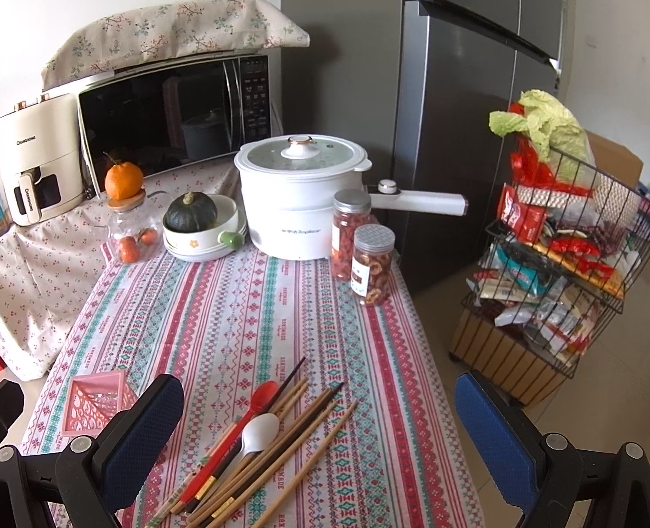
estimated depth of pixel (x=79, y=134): 0.59 metres
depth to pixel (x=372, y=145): 0.77 metres
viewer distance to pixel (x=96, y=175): 0.57 metres
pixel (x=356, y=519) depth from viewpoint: 0.24 metres
